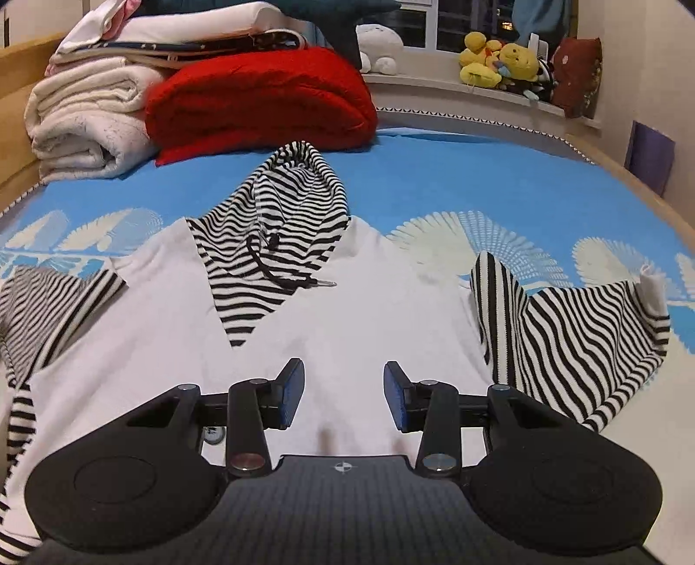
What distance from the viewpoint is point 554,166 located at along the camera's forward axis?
2.423ft

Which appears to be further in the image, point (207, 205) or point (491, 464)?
point (207, 205)

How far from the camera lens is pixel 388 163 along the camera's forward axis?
664mm

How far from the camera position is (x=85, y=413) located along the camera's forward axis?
22.2cm

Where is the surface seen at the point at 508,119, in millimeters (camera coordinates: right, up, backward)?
(642, 678, -1029)

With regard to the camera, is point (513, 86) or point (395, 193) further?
point (513, 86)

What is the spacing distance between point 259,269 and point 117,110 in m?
0.753

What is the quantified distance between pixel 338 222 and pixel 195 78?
0.536 meters

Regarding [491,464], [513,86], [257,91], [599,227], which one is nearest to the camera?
[491,464]

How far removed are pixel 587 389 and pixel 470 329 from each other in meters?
0.143

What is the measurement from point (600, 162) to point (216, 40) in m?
1.271

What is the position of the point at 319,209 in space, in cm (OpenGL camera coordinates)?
(-3.8, 12.4, -47.4)

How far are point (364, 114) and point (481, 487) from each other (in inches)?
30.04

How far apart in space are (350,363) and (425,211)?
324 mm

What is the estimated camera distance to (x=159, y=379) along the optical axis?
0.264 m

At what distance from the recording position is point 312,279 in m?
0.359

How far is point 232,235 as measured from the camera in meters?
0.431

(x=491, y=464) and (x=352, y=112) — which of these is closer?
(x=491, y=464)

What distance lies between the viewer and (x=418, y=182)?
0.591 meters

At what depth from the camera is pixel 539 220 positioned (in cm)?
50.2

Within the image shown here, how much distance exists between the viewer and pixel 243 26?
1.848 ft

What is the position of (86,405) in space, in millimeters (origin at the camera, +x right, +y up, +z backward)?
(-251, -110, -228)

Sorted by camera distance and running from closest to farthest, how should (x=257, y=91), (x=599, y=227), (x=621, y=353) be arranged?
(x=621, y=353) → (x=599, y=227) → (x=257, y=91)
